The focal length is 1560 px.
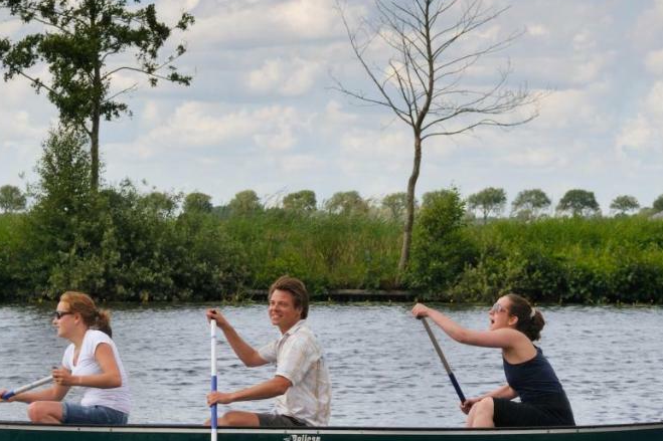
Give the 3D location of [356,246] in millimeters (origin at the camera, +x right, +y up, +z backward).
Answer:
(639, -665, -39701)

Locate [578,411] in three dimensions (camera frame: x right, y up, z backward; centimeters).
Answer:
(306, -236, -1939)

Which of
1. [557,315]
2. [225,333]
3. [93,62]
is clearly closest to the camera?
[225,333]

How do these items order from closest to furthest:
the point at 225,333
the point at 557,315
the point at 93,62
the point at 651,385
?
the point at 225,333
the point at 651,385
the point at 557,315
the point at 93,62

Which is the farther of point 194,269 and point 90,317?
point 194,269

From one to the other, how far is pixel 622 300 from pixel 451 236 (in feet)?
15.1

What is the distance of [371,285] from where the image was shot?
1507 inches

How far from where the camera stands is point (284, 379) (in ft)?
44.1

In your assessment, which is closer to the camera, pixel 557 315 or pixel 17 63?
pixel 557 315

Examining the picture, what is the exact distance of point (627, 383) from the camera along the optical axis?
73.0ft

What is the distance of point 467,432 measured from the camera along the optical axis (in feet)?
45.2

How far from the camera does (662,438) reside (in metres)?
14.4

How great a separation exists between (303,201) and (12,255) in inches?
341

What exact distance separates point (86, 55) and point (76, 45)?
1.15 ft

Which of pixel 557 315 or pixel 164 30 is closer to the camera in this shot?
pixel 557 315

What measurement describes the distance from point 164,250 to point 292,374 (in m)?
24.1

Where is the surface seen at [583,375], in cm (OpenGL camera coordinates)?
(371, -229, -2315)

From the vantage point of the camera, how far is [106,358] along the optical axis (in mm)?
13726

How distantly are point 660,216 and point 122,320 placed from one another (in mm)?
18117

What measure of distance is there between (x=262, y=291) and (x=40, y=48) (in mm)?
8976

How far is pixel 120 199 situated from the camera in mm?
37433

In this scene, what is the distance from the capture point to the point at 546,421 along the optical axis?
14.1 meters

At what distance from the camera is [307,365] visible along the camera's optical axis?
13.5 meters
